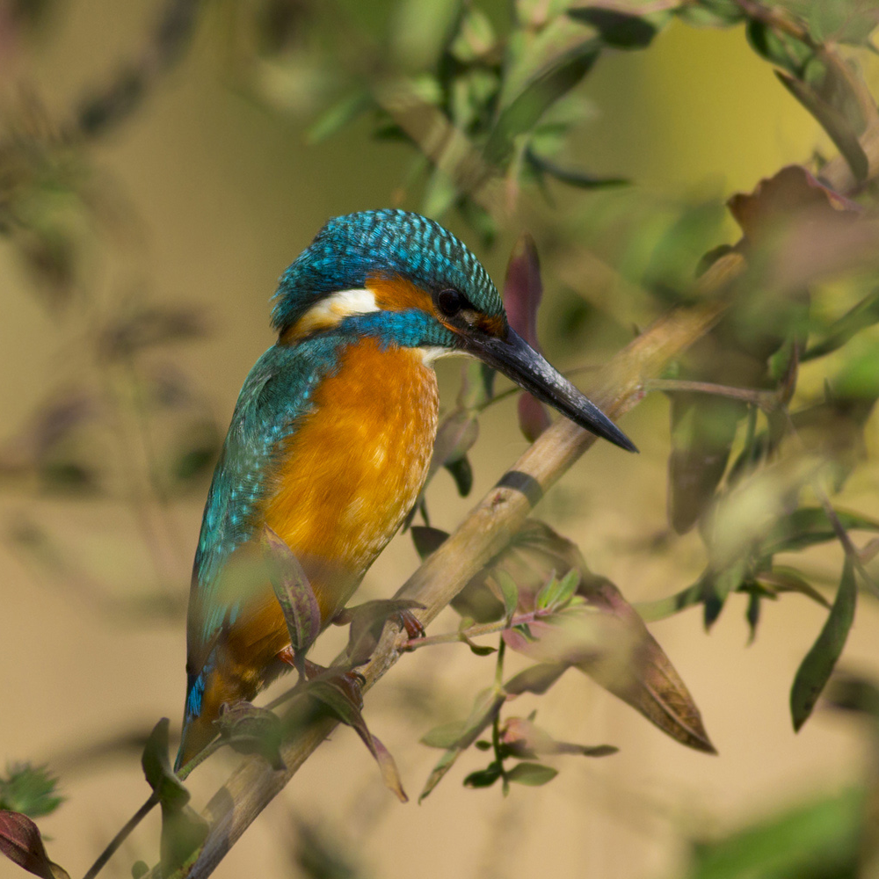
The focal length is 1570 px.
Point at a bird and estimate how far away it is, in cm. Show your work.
Position in the image: (338, 435)
Edge pixels: (176, 767), (453, 237)
Apparent span = sqrt((453 - 176)^2 + (767 - 237)^2) = 598 px
Real span ≈ 11.4 cm
Distance = focal length * real span / apparent span = 1570 * 11.4 / 598 = 29.9 cm
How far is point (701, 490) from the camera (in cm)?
24.4
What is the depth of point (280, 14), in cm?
29.8
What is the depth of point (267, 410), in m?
0.300
